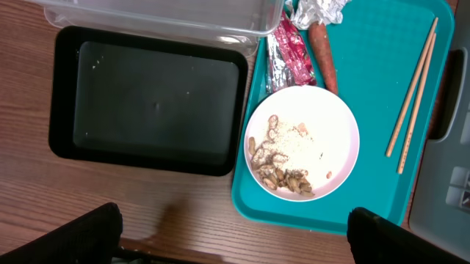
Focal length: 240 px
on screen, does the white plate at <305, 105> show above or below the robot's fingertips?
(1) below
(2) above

(2) above

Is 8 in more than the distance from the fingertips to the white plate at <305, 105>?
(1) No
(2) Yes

(1) No

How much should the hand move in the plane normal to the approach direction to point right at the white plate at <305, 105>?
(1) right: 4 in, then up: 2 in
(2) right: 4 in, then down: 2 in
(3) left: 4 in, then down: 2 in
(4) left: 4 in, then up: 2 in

(2) right: 4 in, then down: 2 in

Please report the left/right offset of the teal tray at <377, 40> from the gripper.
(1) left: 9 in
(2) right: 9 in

(2) right: 9 in

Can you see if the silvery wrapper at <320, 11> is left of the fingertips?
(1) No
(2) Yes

(1) No

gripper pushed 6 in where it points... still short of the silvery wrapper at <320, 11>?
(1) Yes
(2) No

(1) Yes

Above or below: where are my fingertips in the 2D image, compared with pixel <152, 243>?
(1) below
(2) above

(2) above

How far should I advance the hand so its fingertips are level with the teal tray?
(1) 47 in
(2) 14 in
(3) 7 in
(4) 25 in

(2) 14 in

